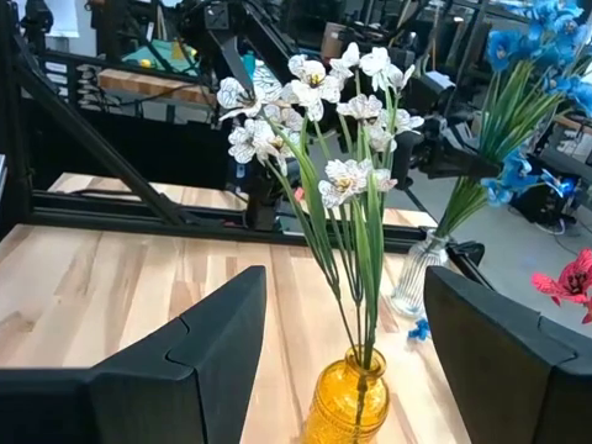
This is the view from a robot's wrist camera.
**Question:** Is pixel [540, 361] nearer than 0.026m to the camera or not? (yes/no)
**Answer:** no

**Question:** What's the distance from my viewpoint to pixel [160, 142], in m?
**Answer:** Pixel [160, 142] sits about 1.578m away.

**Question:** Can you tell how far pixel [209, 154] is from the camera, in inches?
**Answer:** 65.0in.

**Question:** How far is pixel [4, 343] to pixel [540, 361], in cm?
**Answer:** My estimate is 50.1cm.

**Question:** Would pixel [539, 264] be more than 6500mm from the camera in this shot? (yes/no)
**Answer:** no

